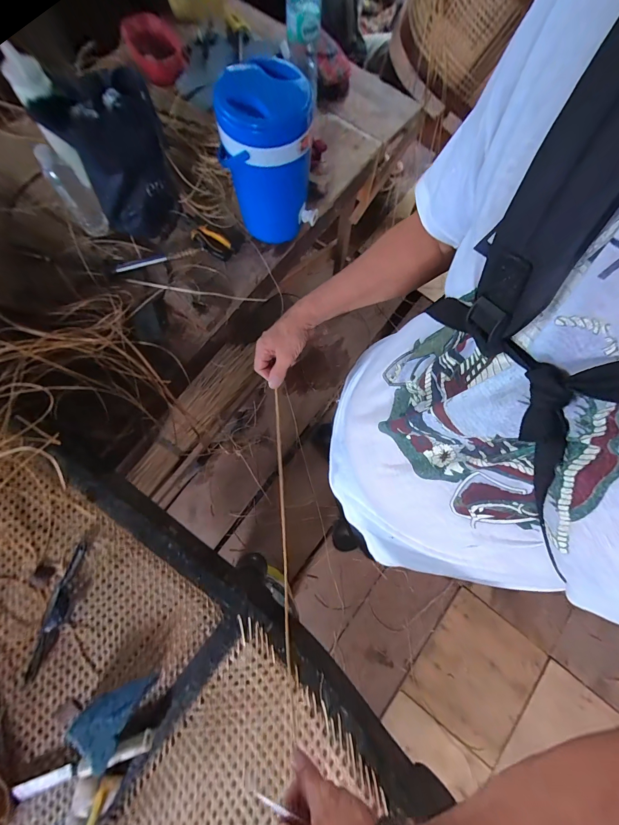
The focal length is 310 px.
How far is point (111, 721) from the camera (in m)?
0.419
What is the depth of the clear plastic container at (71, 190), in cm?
68.1
